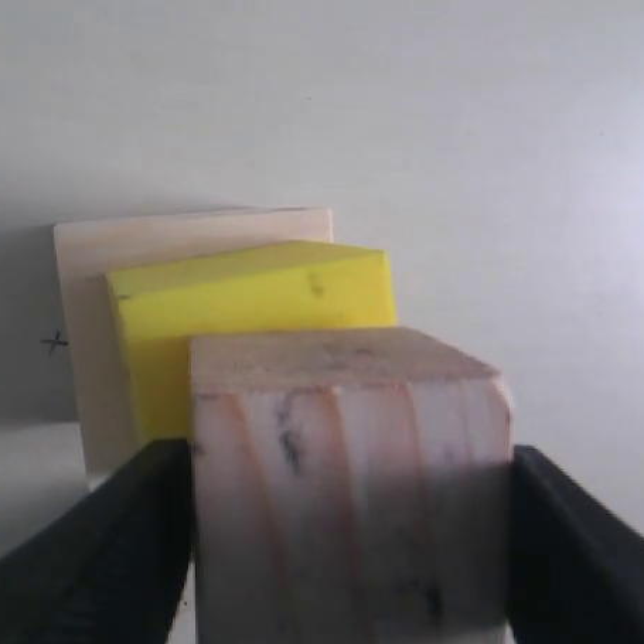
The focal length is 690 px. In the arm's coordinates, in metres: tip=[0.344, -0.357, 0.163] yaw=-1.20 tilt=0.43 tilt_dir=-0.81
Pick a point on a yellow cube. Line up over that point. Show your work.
Yellow cube: at (286, 286)
Going straight down, the gripper lands at: (352, 493)
Error right in the image: about 0.002 m
Error up in the image: about 0.029 m
Image right, in the arm's axes = (cos(yaw), sin(yaw)) = (cos(-1.20), sin(-1.20)) = (0.362, -0.932)
Image up, in the arm's axes = (-sin(yaw), cos(yaw)) = (0.932, 0.362)
Move = error right * image right + error up * image up = 0.002 * (0.362, -0.932) + 0.029 * (0.932, 0.362) = (0.028, 0.009) m
Goal = tip + move = (0.344, -0.357) + (0.028, 0.009) = (0.372, -0.348) m
Distance to move = sqrt(0.028^2 + 0.009^2) = 0.029 m
Already lined up (within 0.02 m)? 0.029 >= 0.02, so no
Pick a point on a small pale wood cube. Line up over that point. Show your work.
Small pale wood cube: at (353, 449)
Going straight down, the gripper lands at: (352, 493)
Error right in the image: about -0.005 m
Error up in the image: about 0.014 m
Image right, in the arm's axes = (cos(yaw), sin(yaw)) = (cos(-1.20), sin(-1.20)) = (0.362, -0.932)
Image up, in the arm's axes = (-sin(yaw), cos(yaw)) = (0.932, 0.362)
Move = error right * image right + error up * image up = -0.005 * (0.362, -0.932) + 0.014 * (0.932, 0.362) = (0.011, 0.010) m
Goal = tip + move = (0.344, -0.357) + (0.011, 0.010) = (0.355, -0.347) m
Distance to move = sqrt(0.011^2 + 0.010^2) = 0.015 m
Already lined up (within 0.02 m)? 0.015 < 0.02, so yes
